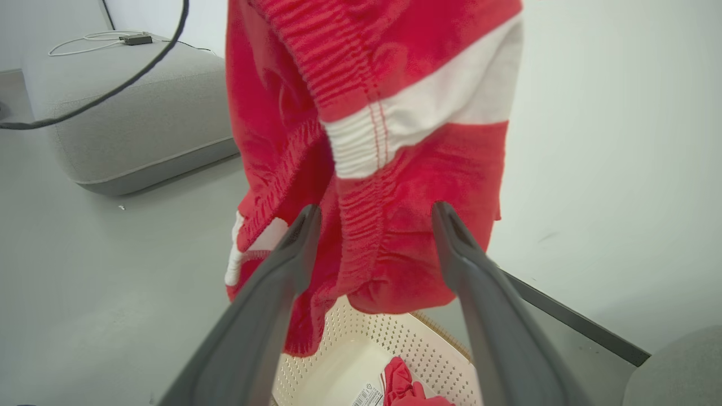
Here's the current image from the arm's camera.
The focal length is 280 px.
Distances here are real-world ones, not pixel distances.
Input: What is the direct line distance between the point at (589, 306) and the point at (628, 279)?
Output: 4.0 in.
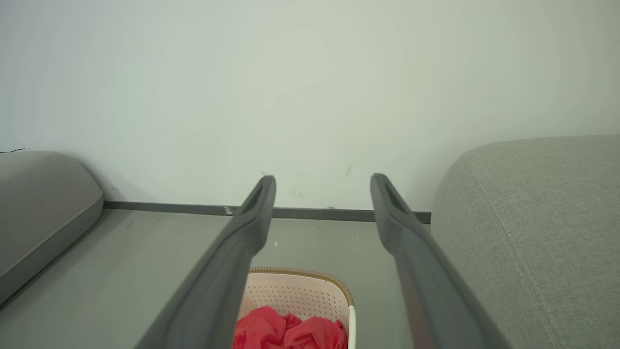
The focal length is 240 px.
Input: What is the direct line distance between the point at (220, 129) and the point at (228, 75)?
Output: 6.3 in.
